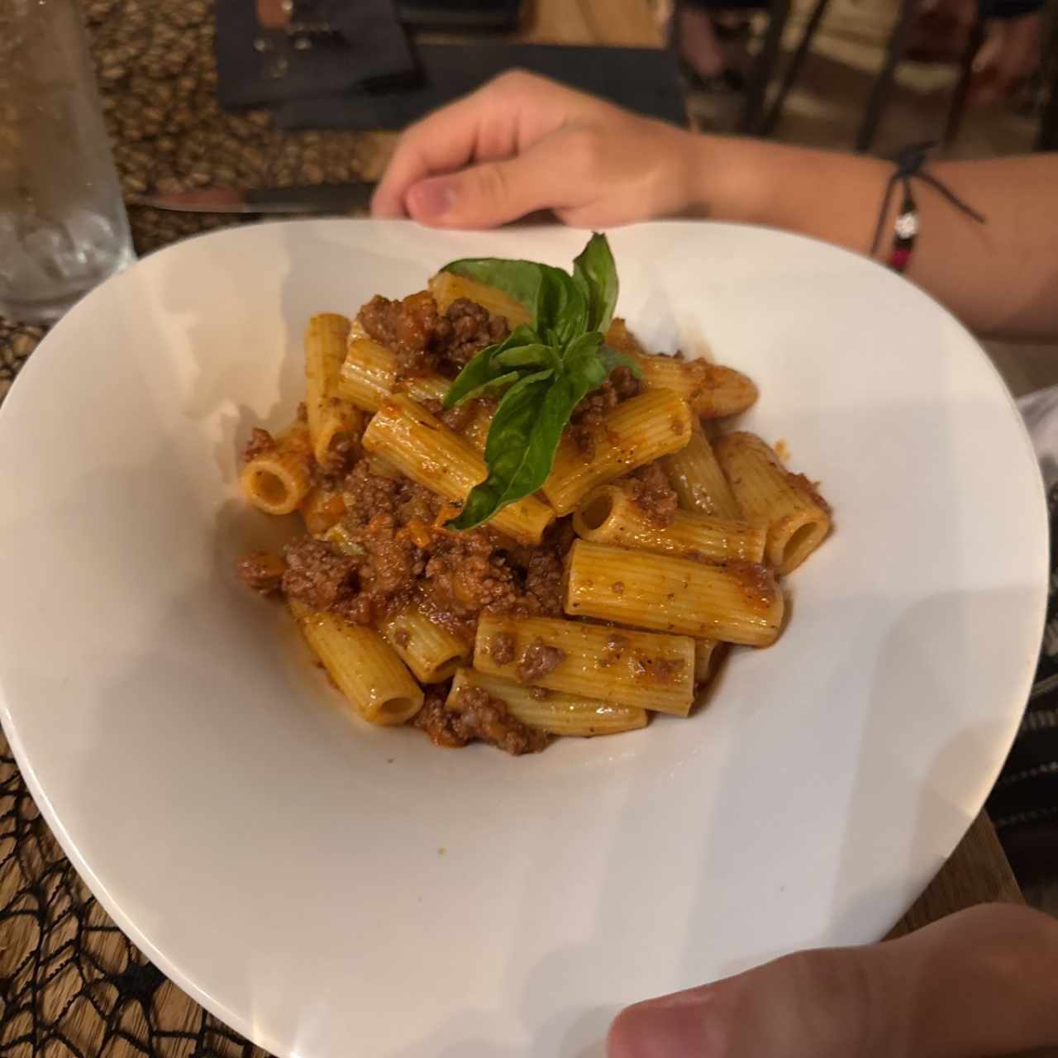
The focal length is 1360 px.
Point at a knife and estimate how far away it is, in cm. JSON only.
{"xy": [265, 198], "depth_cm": 40.6}
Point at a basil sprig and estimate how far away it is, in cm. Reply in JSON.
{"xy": [537, 367], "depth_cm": 27.9}
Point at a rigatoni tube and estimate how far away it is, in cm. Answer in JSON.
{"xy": [673, 595], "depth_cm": 28.8}
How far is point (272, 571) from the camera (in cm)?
29.7
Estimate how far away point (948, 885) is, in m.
0.280
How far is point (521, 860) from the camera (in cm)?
24.8
